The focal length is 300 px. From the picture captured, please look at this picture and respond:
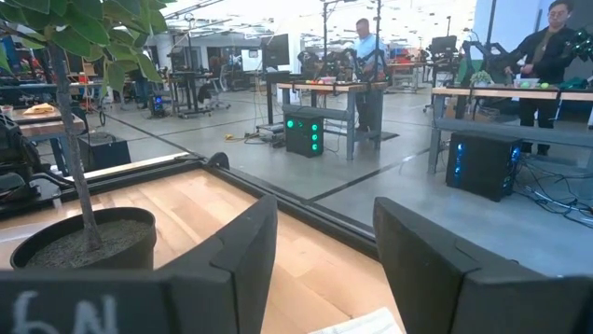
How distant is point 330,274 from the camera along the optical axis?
398mm

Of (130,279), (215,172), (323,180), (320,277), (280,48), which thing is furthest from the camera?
(280,48)

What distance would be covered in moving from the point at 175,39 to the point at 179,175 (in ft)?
14.866

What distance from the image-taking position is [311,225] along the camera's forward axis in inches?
20.24

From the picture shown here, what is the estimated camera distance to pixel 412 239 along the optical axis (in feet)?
0.254

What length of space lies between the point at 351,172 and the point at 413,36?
2825 millimetres

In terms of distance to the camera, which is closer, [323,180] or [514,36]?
[323,180]

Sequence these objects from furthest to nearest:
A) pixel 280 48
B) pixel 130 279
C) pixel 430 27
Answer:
pixel 430 27 → pixel 280 48 → pixel 130 279

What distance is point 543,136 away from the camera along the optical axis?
2020 millimetres

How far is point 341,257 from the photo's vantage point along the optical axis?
0.431m

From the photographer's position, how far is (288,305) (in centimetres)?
35.1

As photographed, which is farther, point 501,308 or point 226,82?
point 226,82

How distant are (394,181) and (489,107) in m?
1.161

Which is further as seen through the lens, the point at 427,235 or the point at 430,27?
the point at 430,27

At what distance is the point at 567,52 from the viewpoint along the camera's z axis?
224.1cm

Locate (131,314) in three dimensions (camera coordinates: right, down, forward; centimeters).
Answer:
(-1.9, 1.7, 3.4)

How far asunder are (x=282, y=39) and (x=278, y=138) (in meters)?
1.147

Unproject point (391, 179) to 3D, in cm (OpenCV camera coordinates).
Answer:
(82.6, 11.0, 261.8)

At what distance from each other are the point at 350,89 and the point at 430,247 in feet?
9.033

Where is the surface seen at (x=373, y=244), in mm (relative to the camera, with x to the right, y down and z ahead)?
(109, 111, 427)

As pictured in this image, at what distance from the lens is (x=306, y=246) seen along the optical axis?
1.509ft

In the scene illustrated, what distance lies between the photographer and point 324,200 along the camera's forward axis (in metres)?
2.287

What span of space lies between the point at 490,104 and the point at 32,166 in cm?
319.2
